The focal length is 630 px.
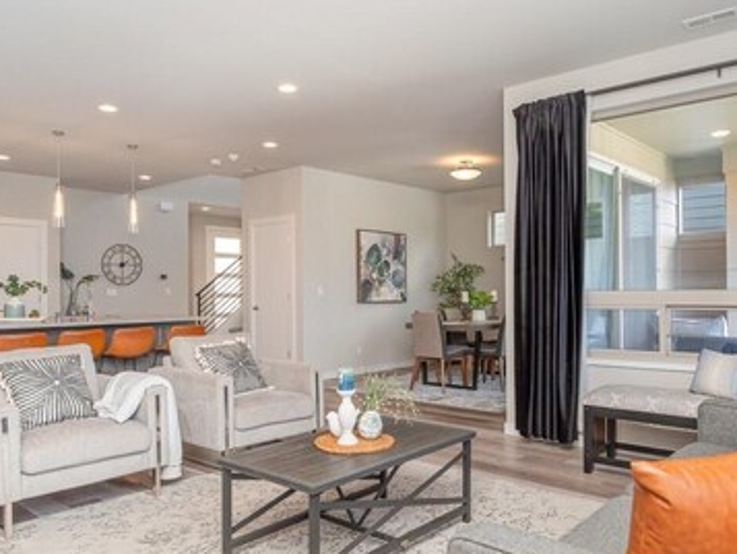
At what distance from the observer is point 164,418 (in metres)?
3.63

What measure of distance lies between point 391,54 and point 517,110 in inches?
48.2

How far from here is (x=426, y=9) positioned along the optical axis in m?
3.60

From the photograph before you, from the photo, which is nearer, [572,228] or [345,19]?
[345,19]

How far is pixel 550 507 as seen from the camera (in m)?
3.31

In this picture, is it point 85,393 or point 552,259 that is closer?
point 85,393

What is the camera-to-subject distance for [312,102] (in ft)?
17.4

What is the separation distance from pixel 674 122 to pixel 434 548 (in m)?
3.52

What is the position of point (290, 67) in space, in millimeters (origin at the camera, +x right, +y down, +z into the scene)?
(-558, -1487, 4510)

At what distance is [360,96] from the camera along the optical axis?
5177mm

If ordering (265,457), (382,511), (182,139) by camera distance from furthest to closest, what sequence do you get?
(182,139)
(382,511)
(265,457)

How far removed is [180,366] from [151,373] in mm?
186

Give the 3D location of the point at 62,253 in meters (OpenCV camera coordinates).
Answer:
(-4.42, -0.34, 9.12)

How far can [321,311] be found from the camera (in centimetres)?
801

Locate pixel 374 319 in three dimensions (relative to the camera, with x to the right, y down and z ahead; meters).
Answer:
(0.09, 0.60, 8.81)

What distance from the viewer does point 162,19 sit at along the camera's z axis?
3712 millimetres

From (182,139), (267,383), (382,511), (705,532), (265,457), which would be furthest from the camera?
(182,139)

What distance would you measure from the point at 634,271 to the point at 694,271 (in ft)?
1.30

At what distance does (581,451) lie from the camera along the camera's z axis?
174 inches

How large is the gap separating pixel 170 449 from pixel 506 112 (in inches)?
141

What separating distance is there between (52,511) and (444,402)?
3892 mm

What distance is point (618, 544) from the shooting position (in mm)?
1719

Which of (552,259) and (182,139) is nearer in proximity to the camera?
(552,259)
